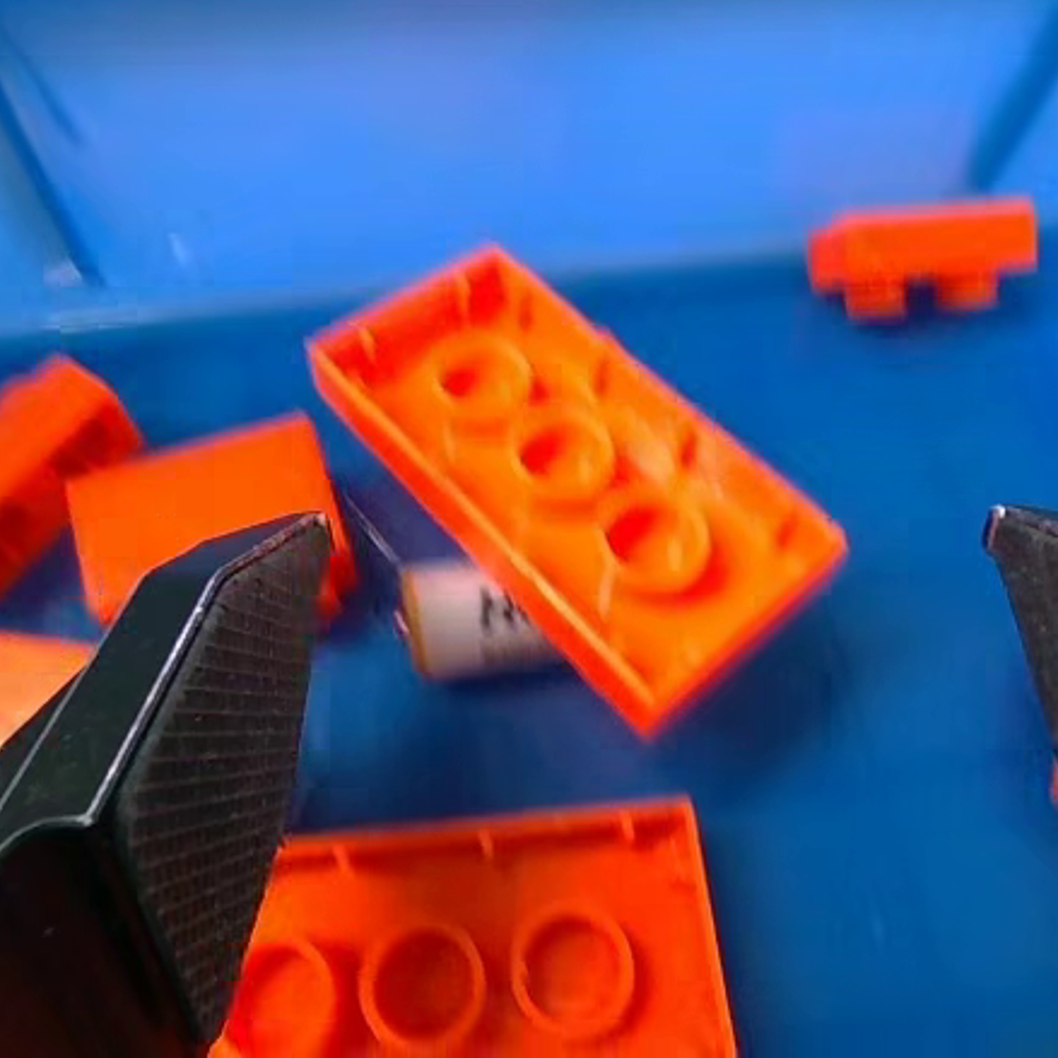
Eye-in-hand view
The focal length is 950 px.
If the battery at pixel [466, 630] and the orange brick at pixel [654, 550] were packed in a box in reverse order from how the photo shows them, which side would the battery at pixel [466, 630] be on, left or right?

right

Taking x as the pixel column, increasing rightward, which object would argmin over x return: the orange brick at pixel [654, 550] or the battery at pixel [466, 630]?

the battery

